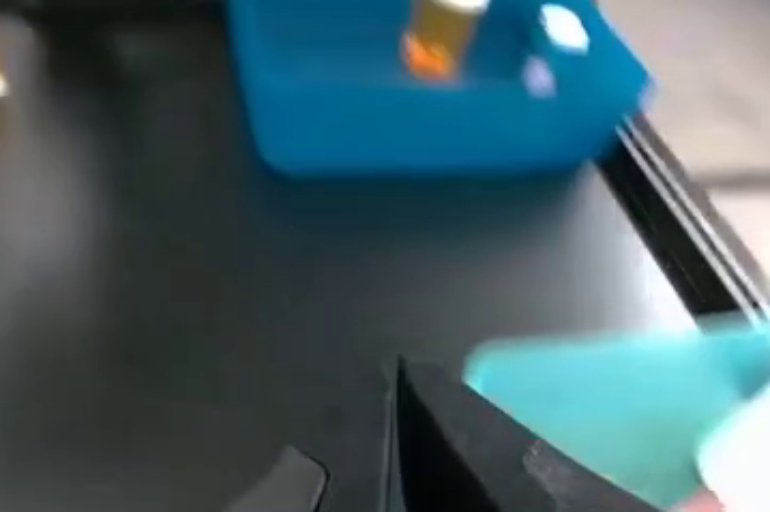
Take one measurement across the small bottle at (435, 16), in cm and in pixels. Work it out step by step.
True span ~ 4.4 cm
Edge pixels: (413, 12), (474, 23)
Span in pixels = sqrt((474 - 413)**2 + (23 - 12)**2) = 62 px
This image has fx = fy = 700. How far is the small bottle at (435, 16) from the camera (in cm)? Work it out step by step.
Distance = focal length * true span / span in pixels = 700 * 4.4 / 62 = 49.7 cm
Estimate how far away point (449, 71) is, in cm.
52.3
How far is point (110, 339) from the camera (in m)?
0.329
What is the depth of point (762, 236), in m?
1.832
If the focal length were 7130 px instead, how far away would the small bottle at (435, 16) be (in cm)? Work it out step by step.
Distance = focal length * true span / span in pixels = 7130 * 4.4 / 62 = 506.0 cm
